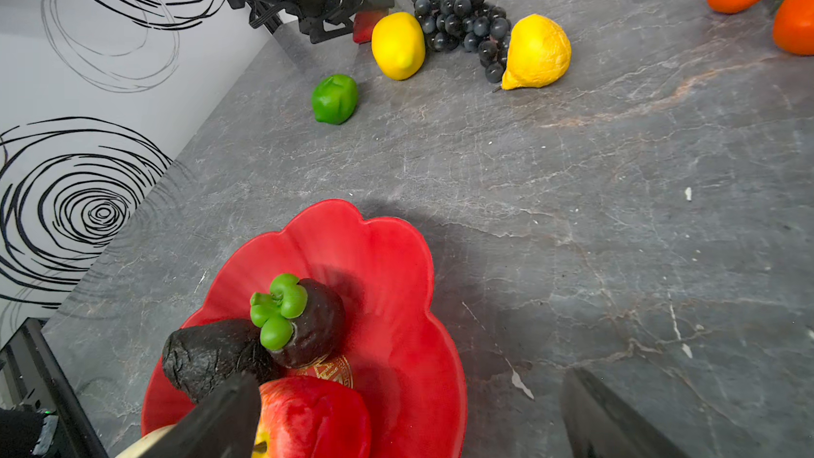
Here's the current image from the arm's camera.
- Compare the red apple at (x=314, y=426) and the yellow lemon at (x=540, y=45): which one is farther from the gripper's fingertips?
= yellow lemon
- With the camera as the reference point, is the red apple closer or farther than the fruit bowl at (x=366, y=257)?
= closer
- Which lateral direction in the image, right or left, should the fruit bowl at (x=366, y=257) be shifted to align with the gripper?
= right
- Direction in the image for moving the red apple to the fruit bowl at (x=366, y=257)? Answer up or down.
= up
